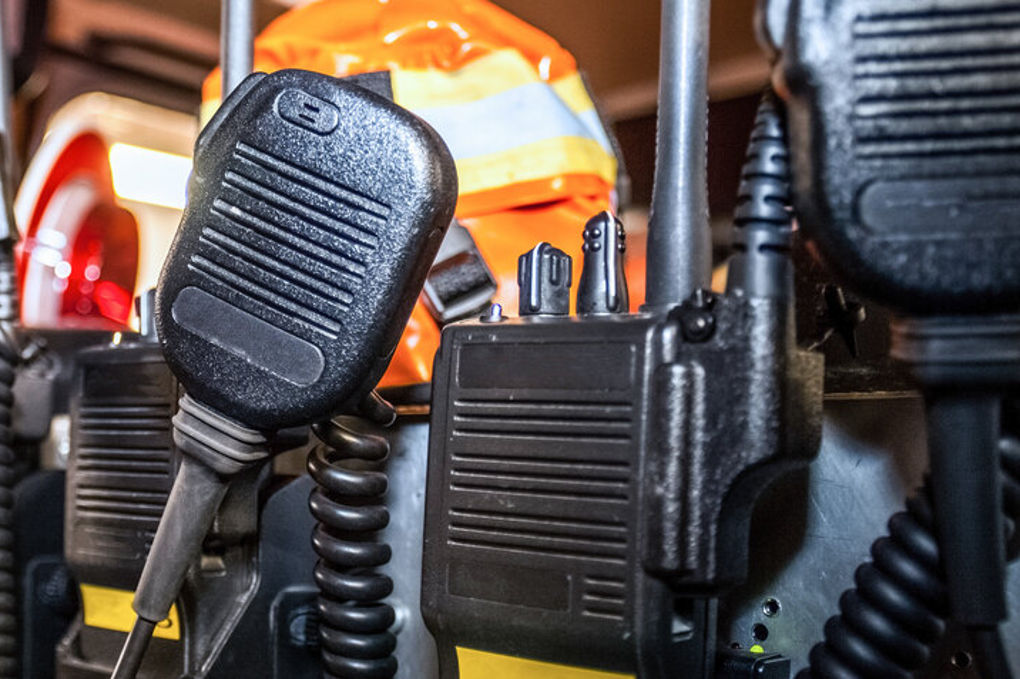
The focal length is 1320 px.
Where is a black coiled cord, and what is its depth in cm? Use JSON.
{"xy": [912, 608], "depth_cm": 31.7}
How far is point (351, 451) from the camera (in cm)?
39.3
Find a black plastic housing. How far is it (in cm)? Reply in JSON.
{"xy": [596, 571], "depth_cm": 34.3}
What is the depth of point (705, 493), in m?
0.332
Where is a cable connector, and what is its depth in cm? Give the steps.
Location: (969, 443)
Endpoints: (962, 316), (975, 625)
Apparent span = √((975 - 962)² + (625 - 316)²) = 309 px
Physical span ≈ 6.9 cm
Distance from the camera = focal length · physical span / apparent span = 1320 · 6.9 / 309 = 29.5 cm
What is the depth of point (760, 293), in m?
0.330
